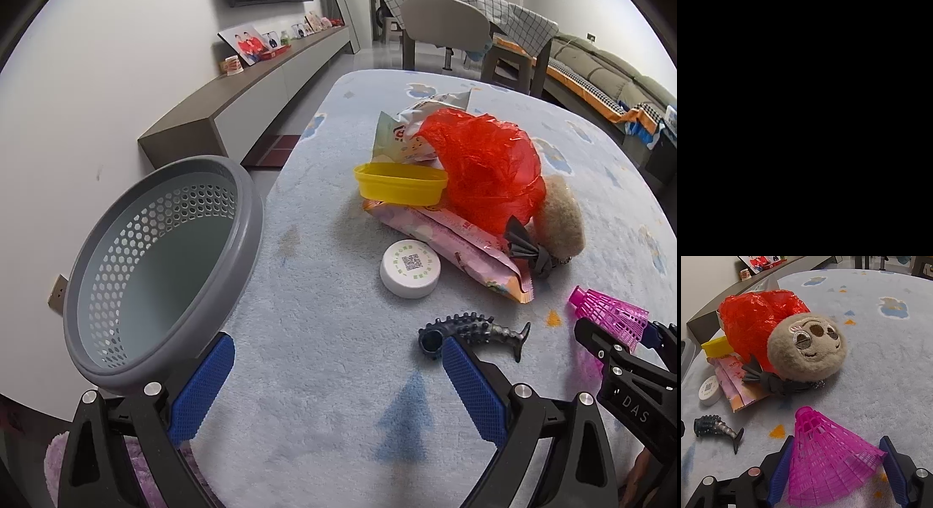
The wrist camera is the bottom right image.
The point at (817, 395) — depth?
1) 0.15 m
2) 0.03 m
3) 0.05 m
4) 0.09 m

1)

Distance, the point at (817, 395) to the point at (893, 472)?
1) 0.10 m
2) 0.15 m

1)

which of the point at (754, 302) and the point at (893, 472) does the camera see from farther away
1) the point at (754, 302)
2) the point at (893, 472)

1)

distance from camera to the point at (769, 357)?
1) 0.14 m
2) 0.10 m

1)

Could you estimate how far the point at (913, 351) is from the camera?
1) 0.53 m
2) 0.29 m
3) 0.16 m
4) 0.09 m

3)

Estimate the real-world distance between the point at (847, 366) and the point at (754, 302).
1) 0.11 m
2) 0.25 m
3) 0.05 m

1)

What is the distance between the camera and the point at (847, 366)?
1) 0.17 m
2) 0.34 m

1)

